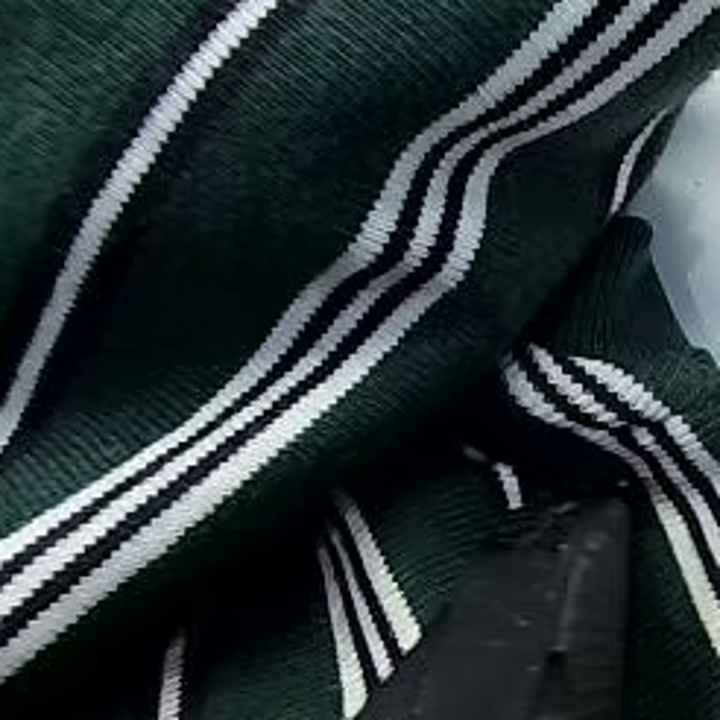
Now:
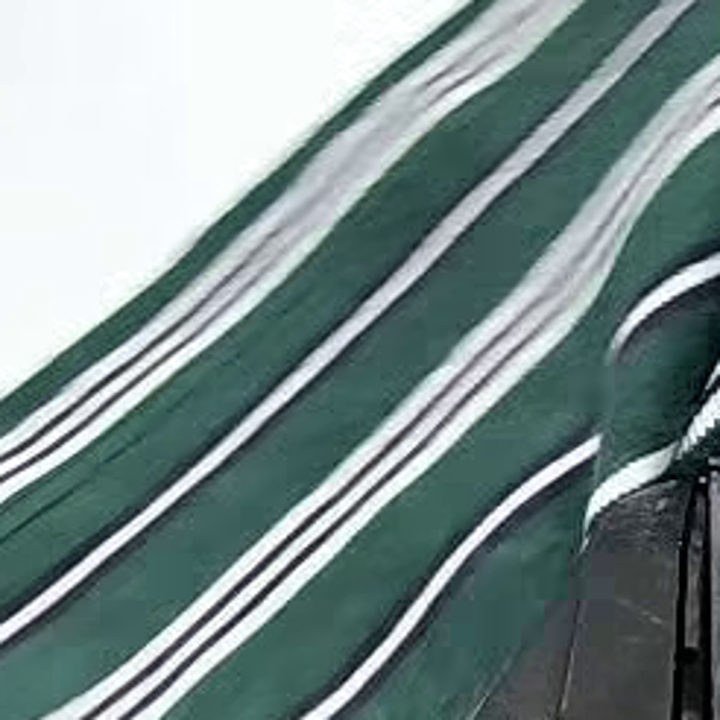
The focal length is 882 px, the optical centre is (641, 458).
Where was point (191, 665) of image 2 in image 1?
out of view
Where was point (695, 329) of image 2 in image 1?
moved
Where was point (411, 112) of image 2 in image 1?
out of view
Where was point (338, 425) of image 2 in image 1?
out of view
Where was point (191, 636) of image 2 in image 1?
out of view
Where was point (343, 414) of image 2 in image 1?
out of view
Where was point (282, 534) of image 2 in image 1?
out of view
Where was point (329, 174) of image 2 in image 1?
out of view
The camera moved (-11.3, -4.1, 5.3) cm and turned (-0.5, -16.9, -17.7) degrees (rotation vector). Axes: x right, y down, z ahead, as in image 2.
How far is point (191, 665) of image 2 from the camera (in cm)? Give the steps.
Match in image 1: out of view, so can't triangulate
Estimated depth ≈ 12.5 cm
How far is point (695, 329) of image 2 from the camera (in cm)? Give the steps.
Match in image 1: it moved, so can't triangulate
Estimated depth ≈ 10.1 cm
